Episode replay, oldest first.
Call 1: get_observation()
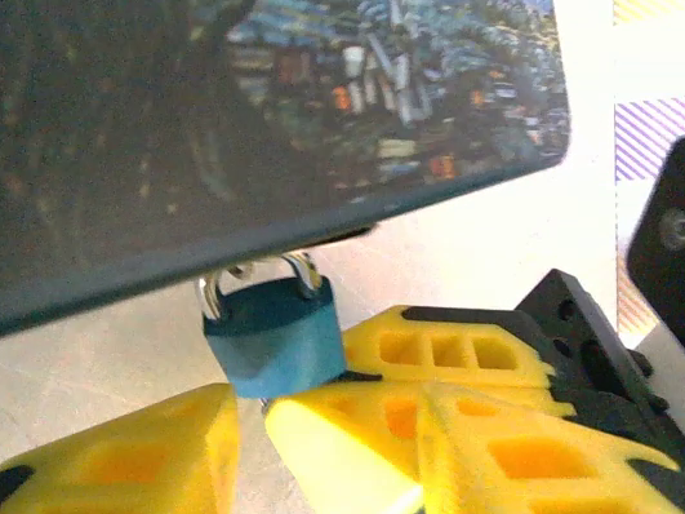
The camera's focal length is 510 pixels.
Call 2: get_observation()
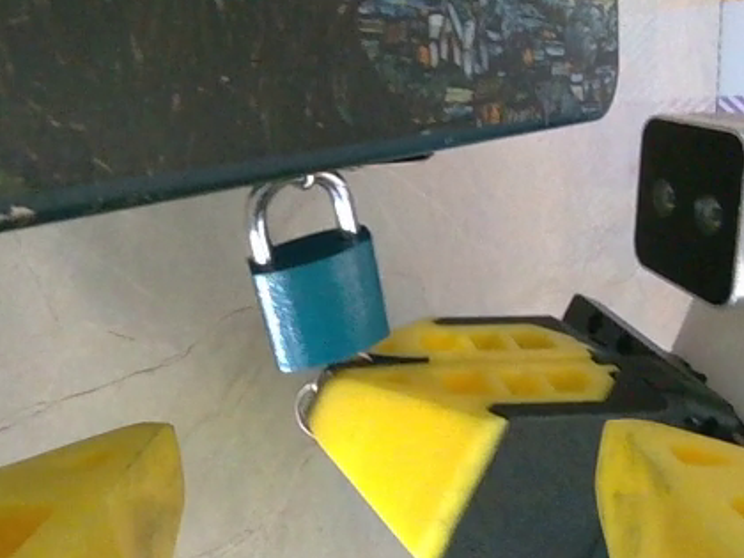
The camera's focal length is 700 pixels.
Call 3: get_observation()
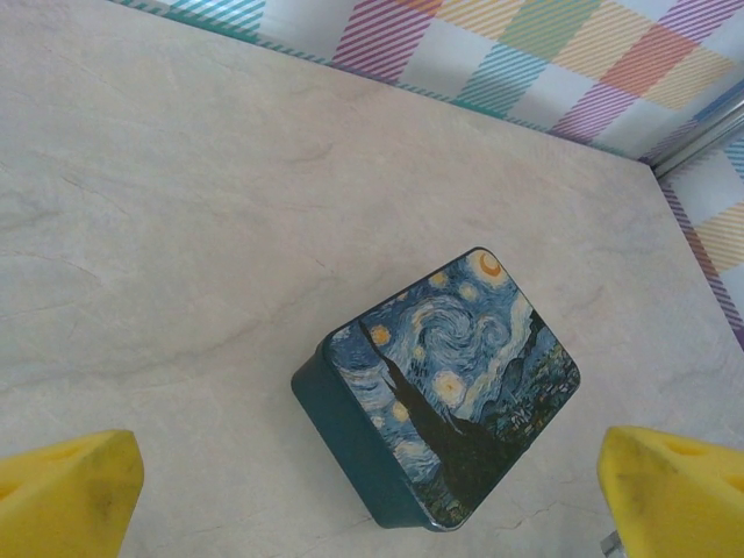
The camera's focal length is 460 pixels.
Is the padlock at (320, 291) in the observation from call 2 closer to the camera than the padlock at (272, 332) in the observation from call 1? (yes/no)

No.

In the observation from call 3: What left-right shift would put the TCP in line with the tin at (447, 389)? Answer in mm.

Right by 51 mm.

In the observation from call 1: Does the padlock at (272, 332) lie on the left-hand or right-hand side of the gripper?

Left.

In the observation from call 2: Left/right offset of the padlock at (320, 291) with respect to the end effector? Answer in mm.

Left by 13 mm.

